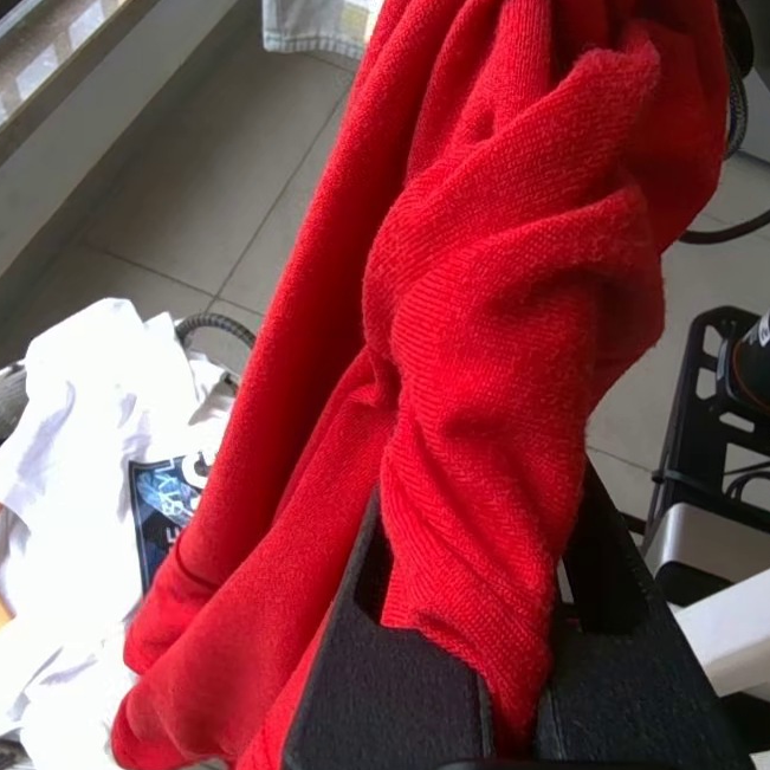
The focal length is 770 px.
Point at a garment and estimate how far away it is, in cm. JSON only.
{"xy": [131, 401], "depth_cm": 68.7}
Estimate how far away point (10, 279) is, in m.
1.066
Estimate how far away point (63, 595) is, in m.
0.615
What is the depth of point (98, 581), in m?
0.616
